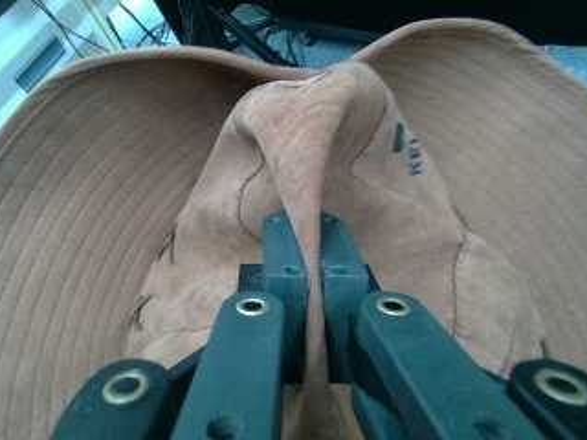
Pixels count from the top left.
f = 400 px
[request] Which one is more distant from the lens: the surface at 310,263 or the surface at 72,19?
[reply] the surface at 72,19
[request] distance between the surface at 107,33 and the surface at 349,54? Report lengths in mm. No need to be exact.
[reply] 921 millimeters
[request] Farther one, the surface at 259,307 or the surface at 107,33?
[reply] the surface at 107,33
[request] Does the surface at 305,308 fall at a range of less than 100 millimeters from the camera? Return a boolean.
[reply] true
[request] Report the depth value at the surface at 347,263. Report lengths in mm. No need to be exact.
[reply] 88 millimeters
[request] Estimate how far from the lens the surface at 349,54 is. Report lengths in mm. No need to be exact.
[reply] 1570 millimeters
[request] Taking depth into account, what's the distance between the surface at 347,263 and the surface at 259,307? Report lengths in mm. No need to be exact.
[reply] 24 millimeters
